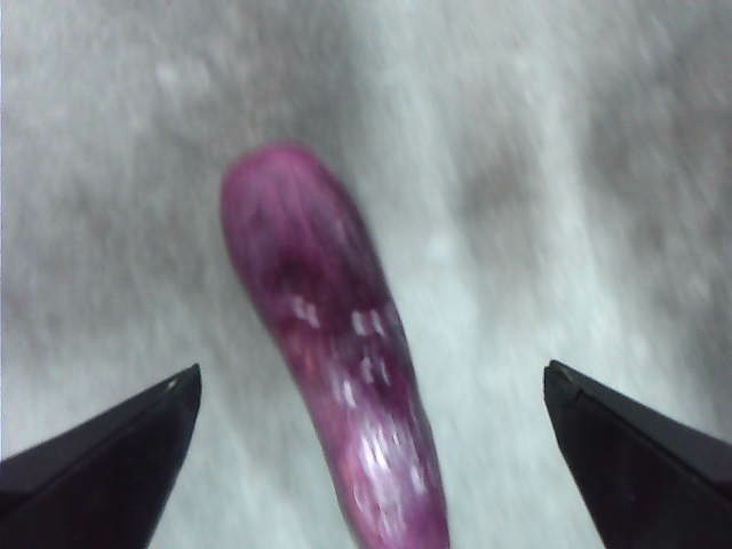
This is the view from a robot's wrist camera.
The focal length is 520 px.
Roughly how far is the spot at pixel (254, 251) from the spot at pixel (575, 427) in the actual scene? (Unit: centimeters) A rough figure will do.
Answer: That's roughly 9 cm.
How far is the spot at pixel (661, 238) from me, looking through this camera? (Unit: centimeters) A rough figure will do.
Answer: Looks like 21 cm.
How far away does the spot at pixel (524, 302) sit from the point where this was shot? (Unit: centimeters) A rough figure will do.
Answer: The spot at pixel (524, 302) sits about 19 cm away.
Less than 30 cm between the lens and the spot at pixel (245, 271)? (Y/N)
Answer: Y.
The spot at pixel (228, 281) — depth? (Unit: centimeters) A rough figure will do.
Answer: Its depth is about 17 cm.
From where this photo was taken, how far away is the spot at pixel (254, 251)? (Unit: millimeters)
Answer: I'd say 143 mm.
